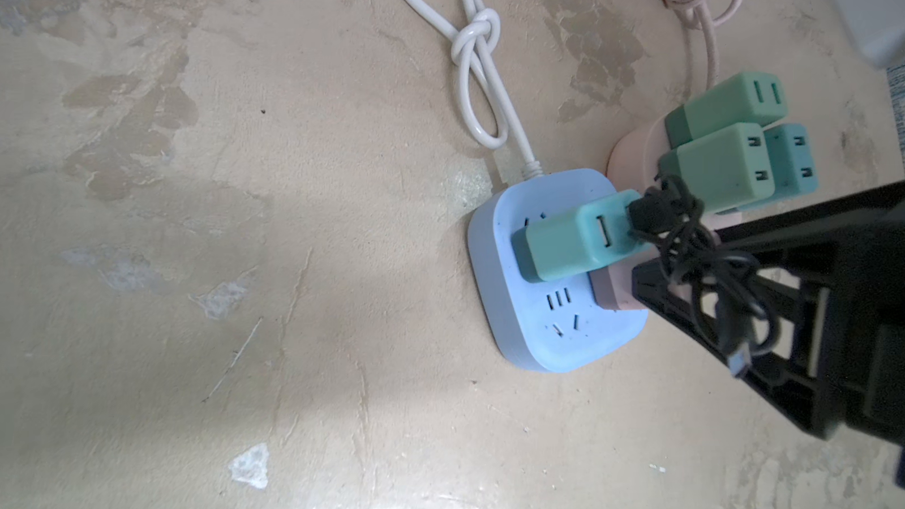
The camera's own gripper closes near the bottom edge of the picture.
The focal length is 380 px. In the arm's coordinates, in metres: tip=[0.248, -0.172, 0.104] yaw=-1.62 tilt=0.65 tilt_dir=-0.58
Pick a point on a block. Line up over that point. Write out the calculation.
Block: at (571, 240)
Spot straight below the gripper: (333, 415)
Error right in the image ≈ 0.096 m
Error up in the image ≈ 0.076 m
Image right, in the arm's axes = (cos(yaw), sin(yaw)) = (cos(-1.62), sin(-1.62)) = (-0.049, -0.999)
Image up, in the arm's axes = (-sin(yaw), cos(yaw)) = (0.999, -0.049)
Move = error right · image right + error up · image up = 0.096 · (-0.049, -0.999) + 0.076 · (0.999, -0.049) = (0.071, -0.100) m
New position = tip + move = (0.248, -0.172) + (0.071, -0.100) = (0.319, -0.272) m
Distance to move = √(0.071² + (-0.100)²) = 0.123 m
Lined up to begin with (within 0.02 m)? 0.123 ≥ 0.02, so no
